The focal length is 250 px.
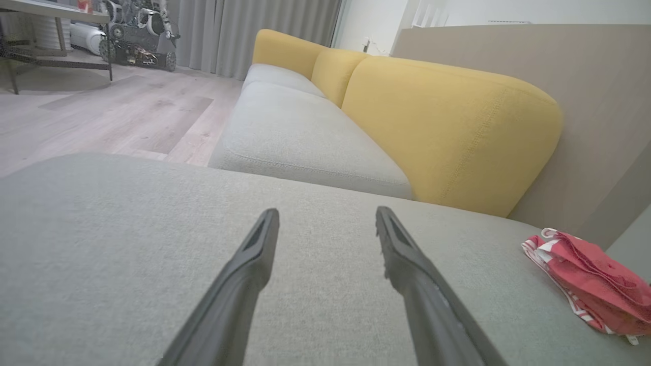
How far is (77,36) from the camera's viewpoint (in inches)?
90.77

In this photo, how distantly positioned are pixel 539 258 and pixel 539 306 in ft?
0.427

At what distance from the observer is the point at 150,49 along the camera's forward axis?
2537 mm

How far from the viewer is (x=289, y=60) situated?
2.571 metres

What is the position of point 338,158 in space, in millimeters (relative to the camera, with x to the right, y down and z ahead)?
(35, -96, 676)

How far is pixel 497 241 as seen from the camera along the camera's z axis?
44.7cm

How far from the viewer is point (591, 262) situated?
320mm

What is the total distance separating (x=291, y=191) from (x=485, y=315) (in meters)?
0.307

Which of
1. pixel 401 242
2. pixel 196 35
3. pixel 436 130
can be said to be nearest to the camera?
pixel 401 242

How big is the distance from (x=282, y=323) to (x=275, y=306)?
0.054 feet

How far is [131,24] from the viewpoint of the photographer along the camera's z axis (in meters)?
2.471

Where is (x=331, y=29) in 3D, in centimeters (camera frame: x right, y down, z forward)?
(7.7, -219.8, 327.7)

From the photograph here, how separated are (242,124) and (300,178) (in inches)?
9.92

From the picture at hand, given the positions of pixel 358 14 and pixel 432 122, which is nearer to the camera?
pixel 432 122

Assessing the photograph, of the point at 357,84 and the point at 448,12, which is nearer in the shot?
the point at 357,84

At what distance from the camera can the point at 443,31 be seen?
1247 millimetres

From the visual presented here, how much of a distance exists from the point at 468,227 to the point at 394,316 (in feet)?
0.999

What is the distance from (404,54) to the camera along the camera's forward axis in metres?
1.581

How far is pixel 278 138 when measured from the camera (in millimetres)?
658

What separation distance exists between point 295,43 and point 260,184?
261.5 cm

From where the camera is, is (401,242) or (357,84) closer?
(401,242)

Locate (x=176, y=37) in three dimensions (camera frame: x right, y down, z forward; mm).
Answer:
(-1618, -1696, 2617)

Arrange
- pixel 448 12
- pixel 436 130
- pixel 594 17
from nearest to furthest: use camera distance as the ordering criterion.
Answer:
pixel 436 130 < pixel 594 17 < pixel 448 12
